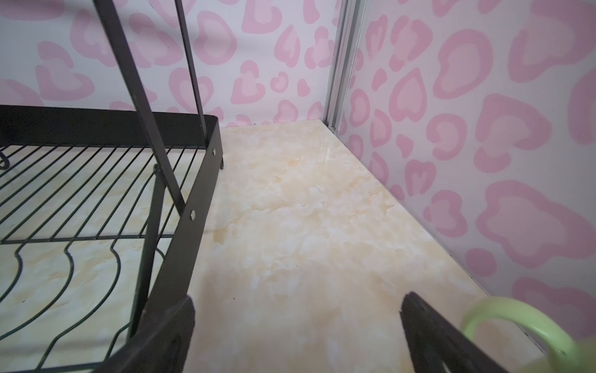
The dish rack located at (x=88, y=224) lies roughly 10 inches from the fingertips.
The pale green mug lies roughly 4 inches from the fingertips.
